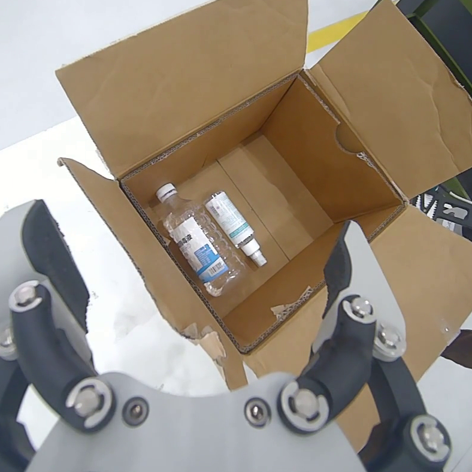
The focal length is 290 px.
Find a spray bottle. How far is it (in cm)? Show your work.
Pixel: (233, 227)
Opposite edges: (212, 195), (264, 265)
Size in pixels = √((264 − 212)² + (265 − 195)²) = 87 px
Actual size ≈ 14.0 cm
Depth = focal length × actual size ÷ size in pixels = 290 × 14.0 ÷ 87 = 46.7 cm
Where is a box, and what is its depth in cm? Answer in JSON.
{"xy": [185, 70], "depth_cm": 29.3}
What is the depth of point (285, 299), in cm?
35.6
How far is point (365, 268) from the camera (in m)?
0.102
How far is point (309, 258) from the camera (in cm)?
43.5
